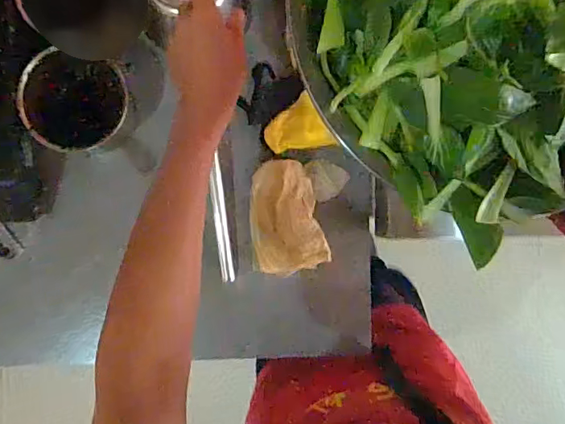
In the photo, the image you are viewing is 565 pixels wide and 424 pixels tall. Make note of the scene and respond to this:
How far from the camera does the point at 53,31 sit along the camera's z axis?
2.147 ft

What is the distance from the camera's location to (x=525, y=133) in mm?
374

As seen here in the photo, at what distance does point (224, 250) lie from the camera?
72.0cm

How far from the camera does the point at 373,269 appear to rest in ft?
2.51

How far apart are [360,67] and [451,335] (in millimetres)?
561

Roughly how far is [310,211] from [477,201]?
359 mm

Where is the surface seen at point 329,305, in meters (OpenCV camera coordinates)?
(0.074, 0.147, 0.768)

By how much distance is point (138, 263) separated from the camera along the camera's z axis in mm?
407

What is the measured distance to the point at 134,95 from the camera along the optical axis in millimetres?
717

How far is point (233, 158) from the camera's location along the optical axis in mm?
740

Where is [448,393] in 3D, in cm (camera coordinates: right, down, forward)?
(22.7, 24.8, 66.2)

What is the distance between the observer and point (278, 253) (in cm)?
73.0

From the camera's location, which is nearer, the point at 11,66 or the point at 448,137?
the point at 448,137

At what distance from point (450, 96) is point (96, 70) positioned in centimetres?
54.9

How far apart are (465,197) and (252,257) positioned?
0.41 meters

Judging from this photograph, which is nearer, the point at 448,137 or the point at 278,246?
the point at 448,137

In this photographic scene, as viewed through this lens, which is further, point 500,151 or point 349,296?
point 349,296

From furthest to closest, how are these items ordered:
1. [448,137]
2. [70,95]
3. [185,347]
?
[70,95] → [185,347] → [448,137]

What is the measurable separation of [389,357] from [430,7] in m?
0.52

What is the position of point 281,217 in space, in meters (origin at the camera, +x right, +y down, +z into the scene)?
(-0.002, 0.009, 0.725)

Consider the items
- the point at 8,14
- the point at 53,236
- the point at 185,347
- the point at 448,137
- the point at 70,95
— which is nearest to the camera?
the point at 448,137

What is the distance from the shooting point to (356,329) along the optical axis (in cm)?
75.1

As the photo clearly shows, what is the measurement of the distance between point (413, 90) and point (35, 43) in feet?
1.74
